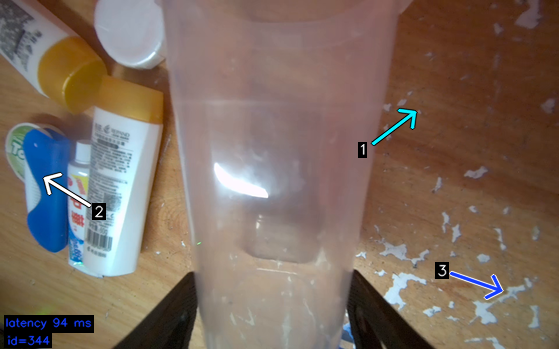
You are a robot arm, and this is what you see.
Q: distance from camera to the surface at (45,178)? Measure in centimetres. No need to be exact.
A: 13
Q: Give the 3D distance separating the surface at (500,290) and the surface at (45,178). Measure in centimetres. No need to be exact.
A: 30
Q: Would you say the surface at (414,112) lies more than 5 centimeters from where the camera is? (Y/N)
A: Y
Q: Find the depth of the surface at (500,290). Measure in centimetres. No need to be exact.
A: 12
